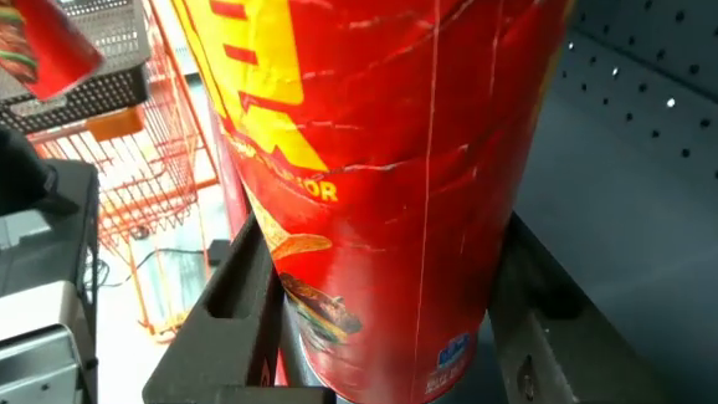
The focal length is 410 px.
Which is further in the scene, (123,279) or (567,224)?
(123,279)

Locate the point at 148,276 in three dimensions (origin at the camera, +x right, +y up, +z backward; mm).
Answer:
(-693, -246, -1330)

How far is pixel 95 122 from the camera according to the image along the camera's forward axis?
666 millimetres

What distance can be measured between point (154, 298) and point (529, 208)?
1.26m

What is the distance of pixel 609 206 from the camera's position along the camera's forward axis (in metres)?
0.29

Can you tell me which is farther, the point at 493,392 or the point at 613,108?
the point at 613,108

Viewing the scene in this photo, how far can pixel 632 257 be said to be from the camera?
0.864 ft

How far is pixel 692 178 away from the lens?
0.27 meters

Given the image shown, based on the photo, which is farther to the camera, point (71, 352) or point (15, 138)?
point (15, 138)

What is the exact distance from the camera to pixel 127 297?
4.173 ft

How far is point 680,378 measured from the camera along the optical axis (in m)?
0.21

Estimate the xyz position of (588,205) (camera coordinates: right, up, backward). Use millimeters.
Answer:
(165, -3, -295)

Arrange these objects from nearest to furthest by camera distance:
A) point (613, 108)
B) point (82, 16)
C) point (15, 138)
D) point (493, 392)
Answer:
point (493, 392), point (613, 108), point (15, 138), point (82, 16)

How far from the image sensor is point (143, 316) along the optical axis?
1.20m

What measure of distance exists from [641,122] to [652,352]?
15.8 cm

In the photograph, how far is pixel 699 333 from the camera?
0.23 metres

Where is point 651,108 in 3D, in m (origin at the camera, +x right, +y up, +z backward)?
(0.198, 0.063, -0.279)

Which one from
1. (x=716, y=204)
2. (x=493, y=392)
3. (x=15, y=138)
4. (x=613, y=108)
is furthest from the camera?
(x=15, y=138)

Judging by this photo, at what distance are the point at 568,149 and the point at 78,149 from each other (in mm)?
750

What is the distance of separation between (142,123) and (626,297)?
733 millimetres

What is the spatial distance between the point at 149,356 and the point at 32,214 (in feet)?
2.66

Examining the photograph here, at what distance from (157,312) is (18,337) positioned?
955 mm

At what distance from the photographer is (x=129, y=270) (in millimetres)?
1348
